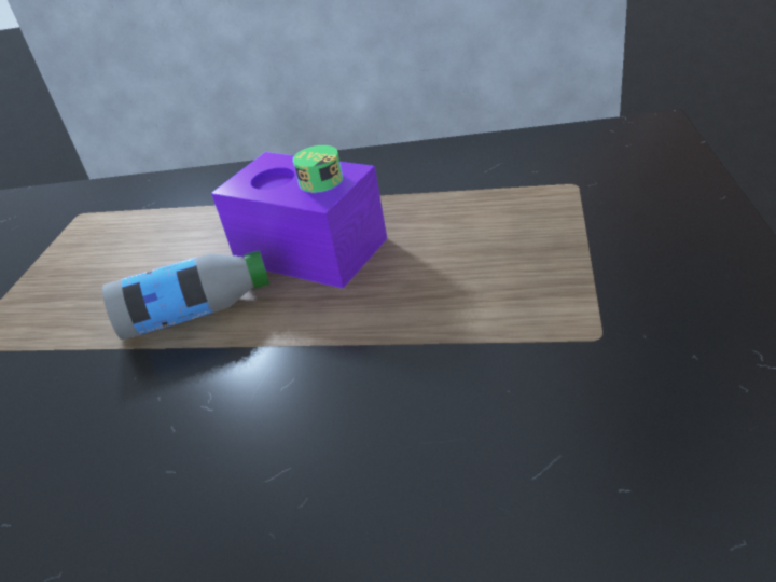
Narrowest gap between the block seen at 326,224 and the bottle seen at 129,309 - 0.4 inches
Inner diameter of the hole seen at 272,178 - 1.5 inches
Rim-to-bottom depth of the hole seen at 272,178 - 0.3 inches
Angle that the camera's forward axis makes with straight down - 53 deg
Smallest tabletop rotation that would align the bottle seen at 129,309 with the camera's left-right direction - 18 deg
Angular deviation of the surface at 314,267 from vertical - 0 deg
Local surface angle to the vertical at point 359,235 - 0 deg
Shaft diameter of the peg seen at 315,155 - 1.4 inches
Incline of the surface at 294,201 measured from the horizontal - 1 deg
